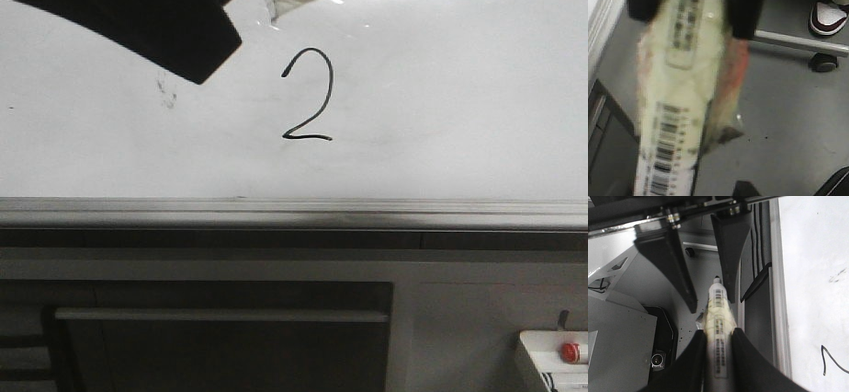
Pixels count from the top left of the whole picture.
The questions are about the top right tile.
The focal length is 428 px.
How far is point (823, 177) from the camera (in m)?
1.052
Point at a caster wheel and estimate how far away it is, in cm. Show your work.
Position in the image: (825, 60)
Endpoints: (808, 62), (837, 62)
Size in the image = 837 - 808 = 29 px
Actual size ≈ 7.6 cm
Distance from the camera = focal length · actual size / size in the image = 428 · 7.6 / 29 = 112.2 cm
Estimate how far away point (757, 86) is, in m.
1.180
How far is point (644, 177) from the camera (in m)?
0.096
